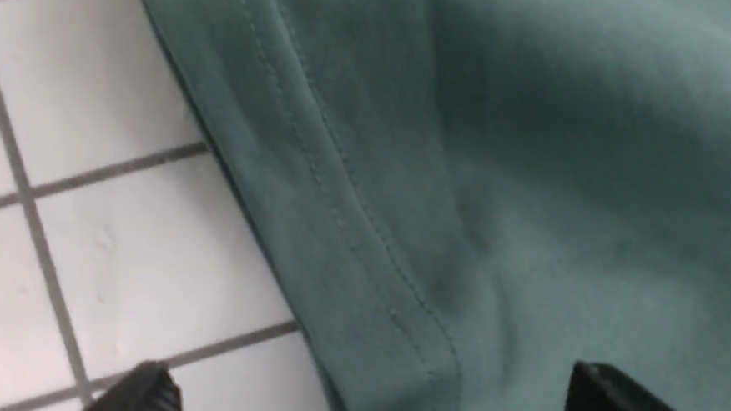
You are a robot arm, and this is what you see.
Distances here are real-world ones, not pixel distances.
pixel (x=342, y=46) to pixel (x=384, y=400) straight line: 3 in
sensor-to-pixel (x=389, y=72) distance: 6 in
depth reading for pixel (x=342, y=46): 6 in
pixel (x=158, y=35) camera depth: 6 in
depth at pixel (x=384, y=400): 6 in
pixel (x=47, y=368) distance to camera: 6 in
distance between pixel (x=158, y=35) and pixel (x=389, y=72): 2 in
